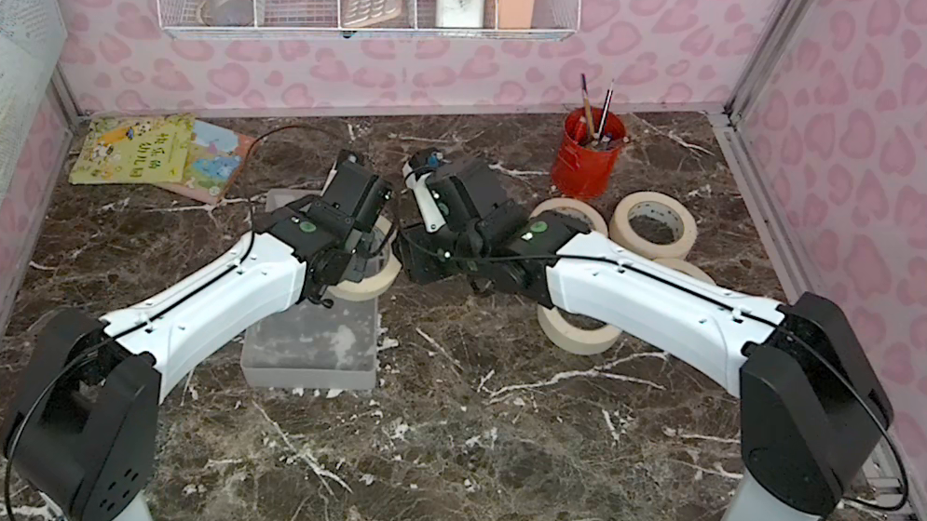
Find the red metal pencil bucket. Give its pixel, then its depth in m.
(586, 152), 1.036 m
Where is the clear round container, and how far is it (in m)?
(226, 6), 0.944 m
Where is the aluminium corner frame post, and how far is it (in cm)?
(730, 120), 125.0 cm
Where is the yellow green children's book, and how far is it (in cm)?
(157, 151), 118.0 cm
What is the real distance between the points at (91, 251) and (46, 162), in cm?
24.5
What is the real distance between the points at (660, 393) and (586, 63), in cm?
55.8
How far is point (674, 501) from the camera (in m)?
0.825
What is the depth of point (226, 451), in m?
0.867
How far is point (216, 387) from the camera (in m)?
0.919
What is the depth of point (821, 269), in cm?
107.1
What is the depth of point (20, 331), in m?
0.974
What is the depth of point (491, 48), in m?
1.181
